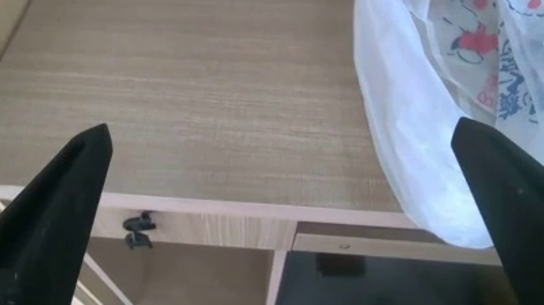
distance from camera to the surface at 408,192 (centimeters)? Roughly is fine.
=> 35 cm
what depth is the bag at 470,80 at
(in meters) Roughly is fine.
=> 0.48 m
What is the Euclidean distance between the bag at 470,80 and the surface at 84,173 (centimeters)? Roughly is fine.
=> 45 cm
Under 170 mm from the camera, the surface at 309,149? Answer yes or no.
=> no
